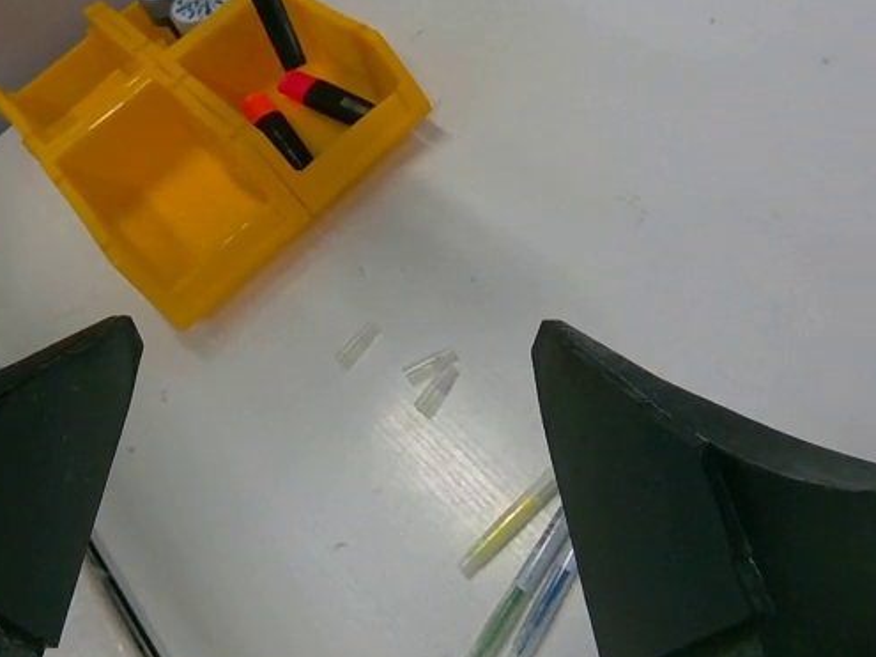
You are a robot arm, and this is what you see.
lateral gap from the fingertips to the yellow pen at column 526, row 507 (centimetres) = 9 to the right
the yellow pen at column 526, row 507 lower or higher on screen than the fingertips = lower
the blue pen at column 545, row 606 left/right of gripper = right
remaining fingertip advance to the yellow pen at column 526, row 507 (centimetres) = 5
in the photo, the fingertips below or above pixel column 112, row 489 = above
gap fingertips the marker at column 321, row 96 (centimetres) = 44
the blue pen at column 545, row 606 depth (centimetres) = 34
